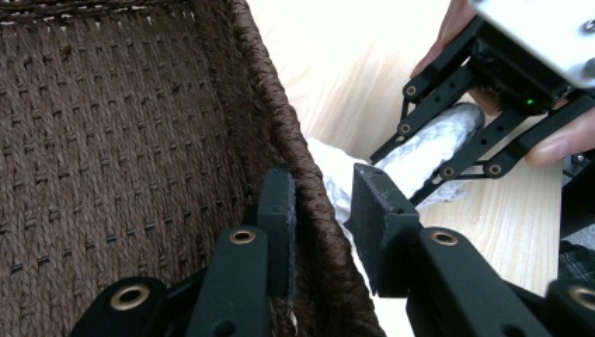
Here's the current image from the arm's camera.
Compute the norm of the vector from the cloth roll at x=434, y=143 to the weave at x=141, y=141.
About 187mm.
What's the distance between the spot at x=403, y=268 and the wall at x=309, y=183?
About 38mm.
Estimate the camera's range to the cloth roll at x=434, y=143.
About 166mm.
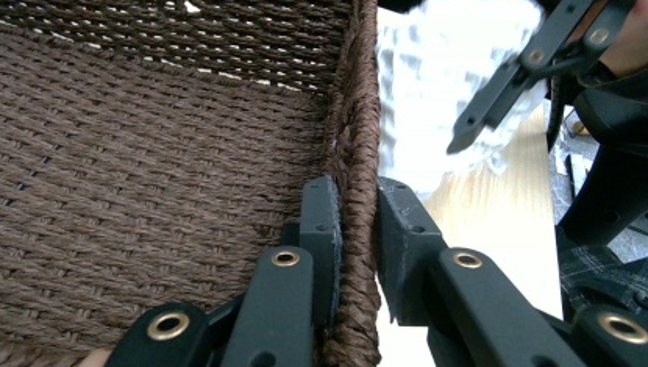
Compute the norm of the vector from the spot at x=611, y=100 to the basket at x=150, y=152.
About 437mm.
What's the distance between the spot at x=255, y=114 and the spot at x=461, y=74?
About 180mm.
Estimate the camera's range to the spot at x=30, y=21.
About 281mm.
